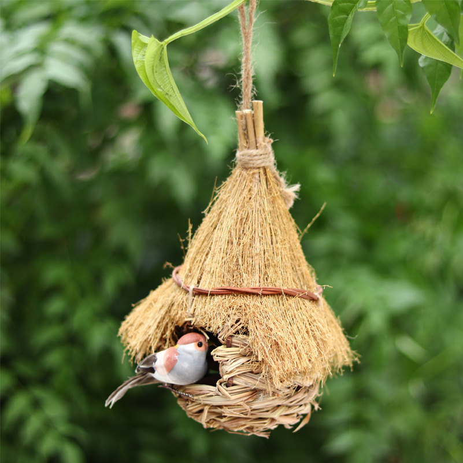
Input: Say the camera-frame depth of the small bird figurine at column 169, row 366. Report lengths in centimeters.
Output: Roughly 51.8 centimeters.
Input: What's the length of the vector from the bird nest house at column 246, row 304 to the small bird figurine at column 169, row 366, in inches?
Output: Best guess: 2.9 inches.
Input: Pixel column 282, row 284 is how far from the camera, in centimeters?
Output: It's about 53.7 centimeters away.
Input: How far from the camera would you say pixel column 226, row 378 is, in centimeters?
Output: Roughly 51.7 centimeters from the viewpoint.
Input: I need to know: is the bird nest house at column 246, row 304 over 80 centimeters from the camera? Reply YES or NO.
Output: NO
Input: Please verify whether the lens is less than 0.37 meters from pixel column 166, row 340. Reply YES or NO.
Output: NO
